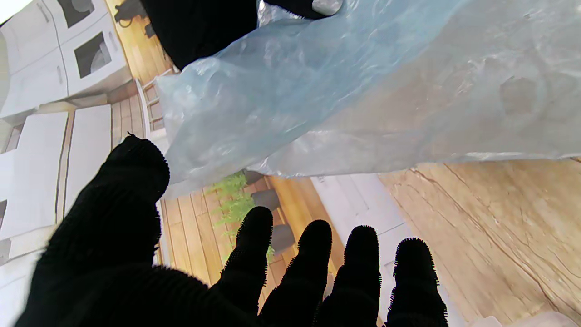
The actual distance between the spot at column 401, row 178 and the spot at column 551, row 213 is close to 22cm.
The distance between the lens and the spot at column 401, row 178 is 38cm.
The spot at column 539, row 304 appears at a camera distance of 21cm.
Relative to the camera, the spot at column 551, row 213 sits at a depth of 16cm.
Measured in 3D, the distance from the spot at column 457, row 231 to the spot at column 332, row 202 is 25cm.
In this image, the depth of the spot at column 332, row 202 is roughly 51cm.
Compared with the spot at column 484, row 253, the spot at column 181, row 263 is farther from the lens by 22cm.
